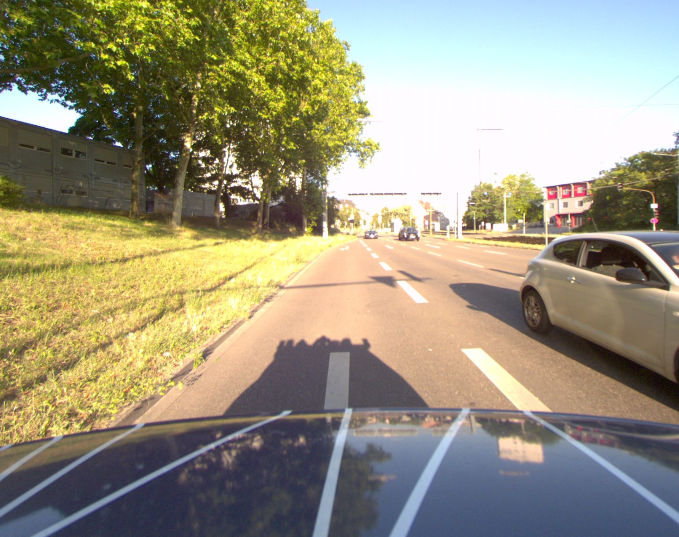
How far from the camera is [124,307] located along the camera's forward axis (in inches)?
275

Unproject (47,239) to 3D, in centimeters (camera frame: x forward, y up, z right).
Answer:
(1050, 91, -865)

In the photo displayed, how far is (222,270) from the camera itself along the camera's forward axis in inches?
505

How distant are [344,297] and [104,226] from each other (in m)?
11.9

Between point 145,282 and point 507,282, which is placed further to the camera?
point 507,282

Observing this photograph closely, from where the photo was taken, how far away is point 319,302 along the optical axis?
827 cm

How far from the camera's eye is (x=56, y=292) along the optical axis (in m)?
6.70

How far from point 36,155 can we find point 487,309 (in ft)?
100

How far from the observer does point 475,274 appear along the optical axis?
12.0m

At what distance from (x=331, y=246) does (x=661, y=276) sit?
88.3 feet

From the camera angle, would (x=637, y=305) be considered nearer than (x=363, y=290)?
Yes

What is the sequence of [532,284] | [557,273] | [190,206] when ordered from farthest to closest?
[190,206], [532,284], [557,273]

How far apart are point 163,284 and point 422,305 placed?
6490 mm

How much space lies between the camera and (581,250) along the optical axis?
168 inches

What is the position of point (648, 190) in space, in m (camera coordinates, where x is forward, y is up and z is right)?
(46.93, 11.05, 43.75)

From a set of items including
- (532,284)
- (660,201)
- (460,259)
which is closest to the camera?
(532,284)

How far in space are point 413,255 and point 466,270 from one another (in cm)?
729

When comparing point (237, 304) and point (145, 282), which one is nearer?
point (237, 304)

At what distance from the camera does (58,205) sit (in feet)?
83.6

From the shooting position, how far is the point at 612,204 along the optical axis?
187 feet

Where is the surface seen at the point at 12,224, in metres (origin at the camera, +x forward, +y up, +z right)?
(10.66, 1.35, -9.83)

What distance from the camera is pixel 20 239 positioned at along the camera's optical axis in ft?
31.2

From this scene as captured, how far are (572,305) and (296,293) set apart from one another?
682cm
